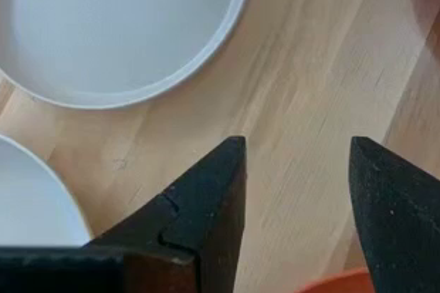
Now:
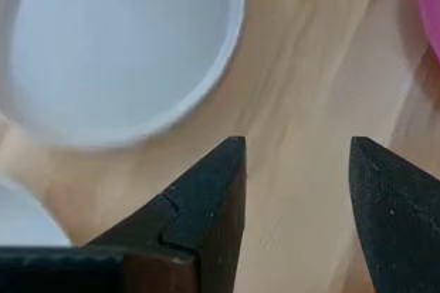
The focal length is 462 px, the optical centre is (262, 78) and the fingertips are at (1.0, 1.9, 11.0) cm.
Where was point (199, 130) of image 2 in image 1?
[207, 90]
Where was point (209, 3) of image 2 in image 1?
out of view
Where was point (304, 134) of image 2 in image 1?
[312, 98]
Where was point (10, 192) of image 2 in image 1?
[15, 154]
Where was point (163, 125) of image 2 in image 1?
[169, 88]
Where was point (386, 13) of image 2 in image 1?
out of view
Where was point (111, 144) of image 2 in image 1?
[115, 107]
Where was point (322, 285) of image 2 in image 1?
[326, 250]
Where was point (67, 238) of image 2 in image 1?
[73, 200]
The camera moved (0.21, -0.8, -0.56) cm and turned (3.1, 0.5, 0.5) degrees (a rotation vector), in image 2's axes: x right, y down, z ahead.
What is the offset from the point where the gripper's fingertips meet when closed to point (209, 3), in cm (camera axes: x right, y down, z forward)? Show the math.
Same point in image 1: out of view, so can't triangulate
Estimated depth ≈ 30.6 cm
Right of the camera = (x − centre x) × depth / focal length = (209 − 262) × 30.6 / 462 = -3.5 cm
Down from the camera = (y − centre y) × depth / focal length = (3 − 78) × 30.6 / 462 = -5.0 cm
From the fingertips = (right, down, depth) − fingertips = (-3.5, -5.0, 30.6) − (1.0, 1.9, 11.0) = (-4.5, -6.9, 19.6) cm
Between the fingers? no
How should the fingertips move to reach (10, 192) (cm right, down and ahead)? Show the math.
Same point in image 1: (15, 154)
Lens distortion: small, but the shift is too small to rely on once the turn is undone
Estimated depth ≈ 28.0 cm
Right of the camera ≈ -15.5 cm
Down from the camera ≈ 7.0 cm
From the fingertips = (right, down, depth) − fingertips = (-15.5, 7.0, 28.0) − (1.0, 1.9, 11.0) = (-16.5, 5.1, 17.0) cm
Between the fingers? no
